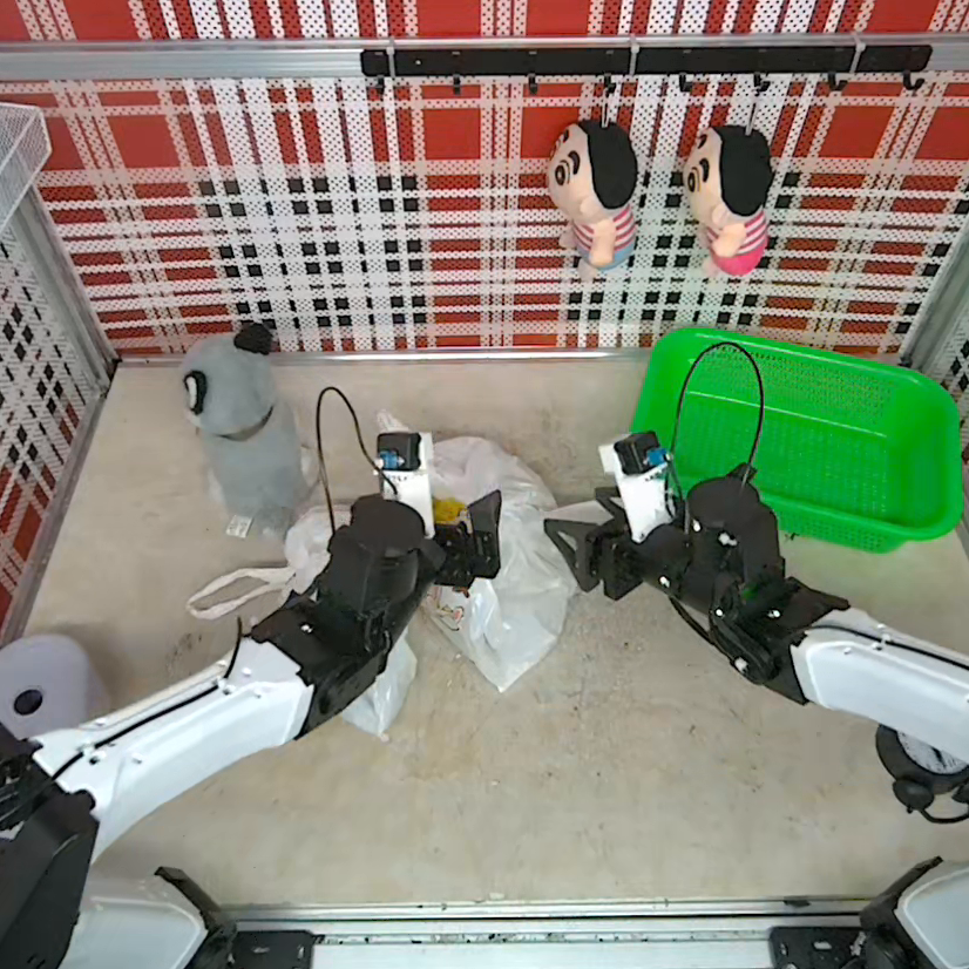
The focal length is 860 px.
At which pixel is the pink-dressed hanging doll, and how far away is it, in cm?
(729, 176), 94.0 cm
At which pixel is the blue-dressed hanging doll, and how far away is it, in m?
(594, 162), 0.928 m
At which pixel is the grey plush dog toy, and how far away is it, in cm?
(253, 456), 100.7 cm
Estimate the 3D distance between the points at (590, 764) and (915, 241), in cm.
79.4
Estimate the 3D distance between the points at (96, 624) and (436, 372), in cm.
56.1
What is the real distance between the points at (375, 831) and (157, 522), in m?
0.47
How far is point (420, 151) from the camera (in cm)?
103.3
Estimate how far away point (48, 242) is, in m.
1.08
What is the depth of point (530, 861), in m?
0.81
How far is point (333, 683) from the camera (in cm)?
60.9
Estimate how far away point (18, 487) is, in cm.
106.2
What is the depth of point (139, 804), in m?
0.48
